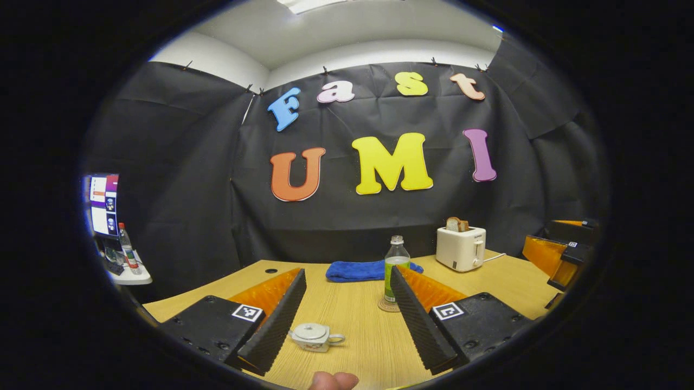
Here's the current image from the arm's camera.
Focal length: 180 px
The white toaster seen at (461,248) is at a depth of 43.7 cm.
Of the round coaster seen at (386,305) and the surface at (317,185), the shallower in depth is the round coaster seen at (386,305).
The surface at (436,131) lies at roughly 68.7 cm from the camera.
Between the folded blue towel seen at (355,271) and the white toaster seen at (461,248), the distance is 37.3 cm.
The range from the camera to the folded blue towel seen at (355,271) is 57.1 cm.
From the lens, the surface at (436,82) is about 69.6 cm away.
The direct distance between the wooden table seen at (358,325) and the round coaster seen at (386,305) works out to 10.2 cm.
